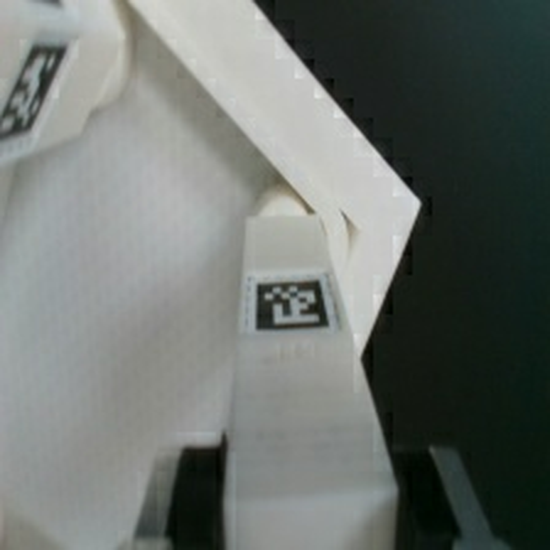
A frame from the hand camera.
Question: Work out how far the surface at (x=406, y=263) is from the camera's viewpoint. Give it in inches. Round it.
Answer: 8 in

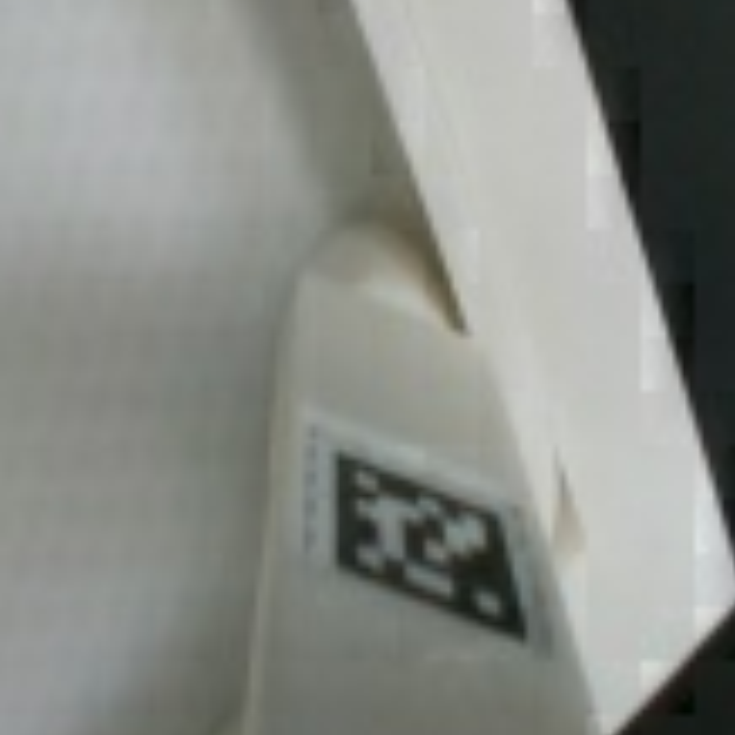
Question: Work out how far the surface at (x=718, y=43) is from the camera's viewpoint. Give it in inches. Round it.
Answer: 8 in

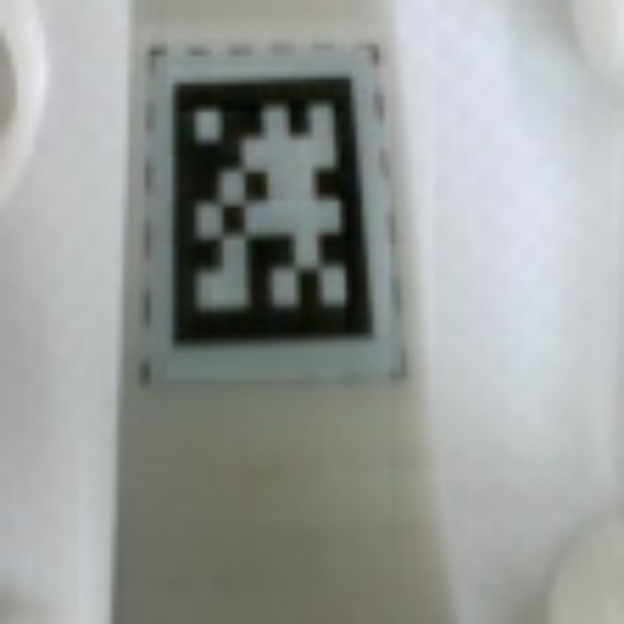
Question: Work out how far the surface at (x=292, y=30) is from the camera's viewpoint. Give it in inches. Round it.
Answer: 4 in

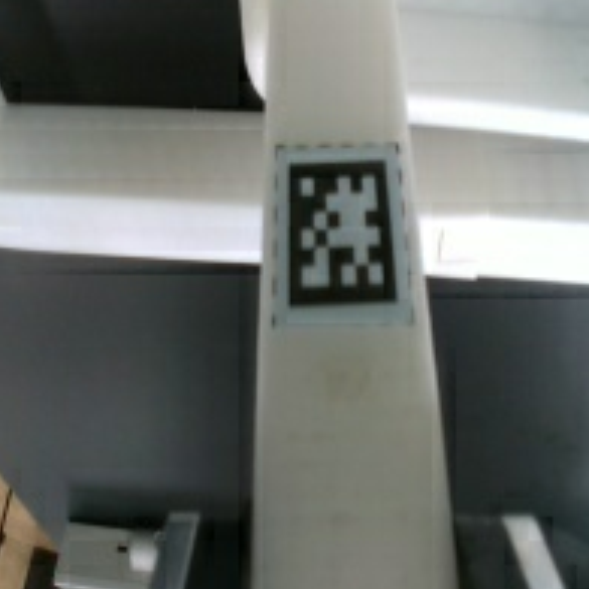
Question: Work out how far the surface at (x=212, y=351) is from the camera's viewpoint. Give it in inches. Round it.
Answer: 12 in

